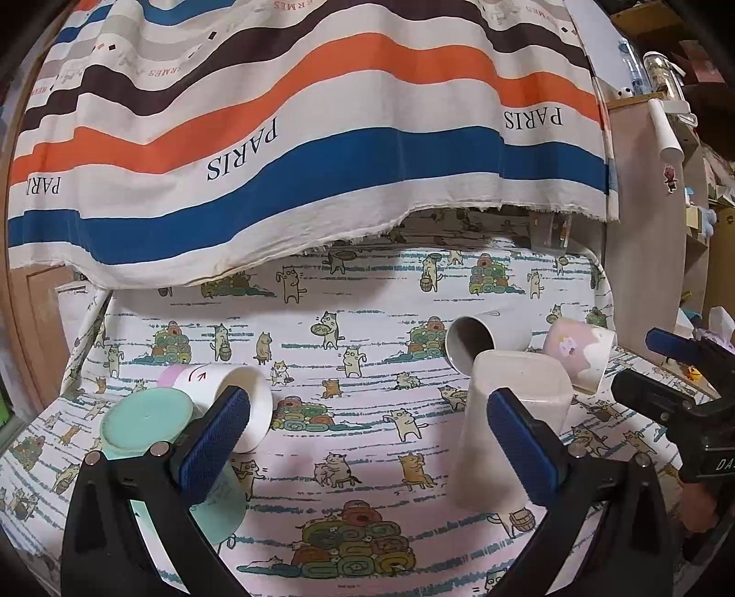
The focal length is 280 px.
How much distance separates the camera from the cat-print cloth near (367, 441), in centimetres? 23.2 centimetres
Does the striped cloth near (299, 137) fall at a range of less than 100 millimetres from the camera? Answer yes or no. No
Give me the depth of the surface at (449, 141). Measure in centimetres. 30.8 centimetres
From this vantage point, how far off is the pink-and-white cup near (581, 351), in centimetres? 25.8 centimetres
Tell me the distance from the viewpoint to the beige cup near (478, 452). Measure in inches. 5.5 inches
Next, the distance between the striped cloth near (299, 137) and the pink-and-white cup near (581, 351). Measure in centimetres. 39.0 centimetres
